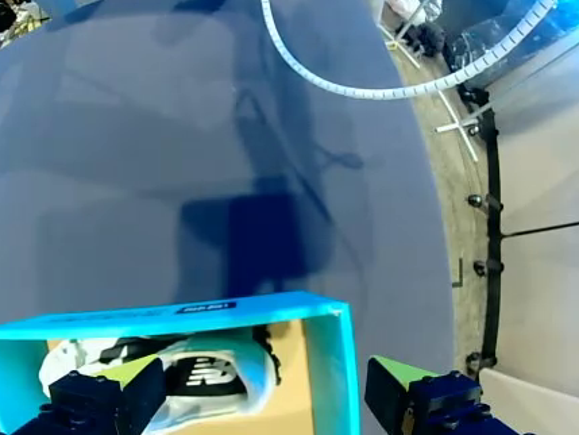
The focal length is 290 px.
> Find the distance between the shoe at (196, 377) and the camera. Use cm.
24.2 centimetres
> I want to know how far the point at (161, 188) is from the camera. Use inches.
13.1 inches
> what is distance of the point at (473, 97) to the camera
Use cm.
147.9 centimetres
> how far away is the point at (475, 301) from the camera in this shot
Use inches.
49.4 inches
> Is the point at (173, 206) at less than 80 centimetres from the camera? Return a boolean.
true
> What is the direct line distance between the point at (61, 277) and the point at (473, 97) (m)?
2.123 metres
